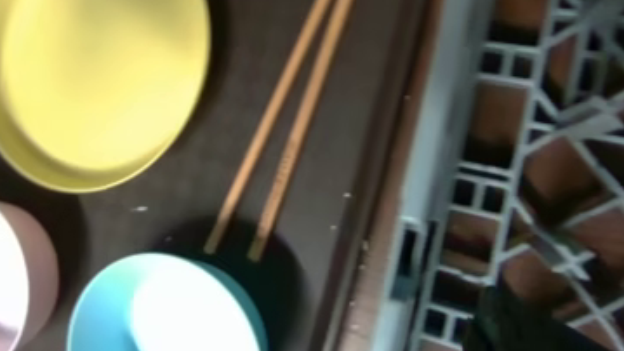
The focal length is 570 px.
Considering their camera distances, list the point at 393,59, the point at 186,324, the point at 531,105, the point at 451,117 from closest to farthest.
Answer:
1. the point at 451,117
2. the point at 531,105
3. the point at 393,59
4. the point at 186,324

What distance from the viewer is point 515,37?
0.299 metres

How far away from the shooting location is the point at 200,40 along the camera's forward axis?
335 mm

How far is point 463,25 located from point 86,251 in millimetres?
276

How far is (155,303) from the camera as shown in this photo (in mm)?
344

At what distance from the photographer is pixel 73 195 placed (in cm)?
36.6

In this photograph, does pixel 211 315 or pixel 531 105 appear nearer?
pixel 531 105

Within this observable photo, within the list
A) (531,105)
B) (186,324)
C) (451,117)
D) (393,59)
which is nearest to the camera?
(451,117)

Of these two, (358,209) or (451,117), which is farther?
(358,209)

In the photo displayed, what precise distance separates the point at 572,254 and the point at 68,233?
0.973ft

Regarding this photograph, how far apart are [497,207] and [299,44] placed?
13.5 centimetres

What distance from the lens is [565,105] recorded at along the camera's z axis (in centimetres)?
28.9

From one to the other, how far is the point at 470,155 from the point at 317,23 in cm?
10.9

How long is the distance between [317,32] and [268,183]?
92 millimetres

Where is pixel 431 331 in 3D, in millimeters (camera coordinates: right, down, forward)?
(59, 78, 307)

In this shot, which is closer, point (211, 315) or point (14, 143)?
point (211, 315)

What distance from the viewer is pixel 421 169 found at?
21.9 centimetres

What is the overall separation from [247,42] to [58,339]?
0.780 ft

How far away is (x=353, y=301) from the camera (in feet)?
1.059

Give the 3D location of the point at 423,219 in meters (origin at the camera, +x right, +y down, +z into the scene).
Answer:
(0.040, 0.016, 0.221)

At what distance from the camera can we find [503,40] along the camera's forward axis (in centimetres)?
30.0

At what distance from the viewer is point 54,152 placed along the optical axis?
1.201 ft

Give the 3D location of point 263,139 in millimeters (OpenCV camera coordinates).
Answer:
(-29, -21, 331)
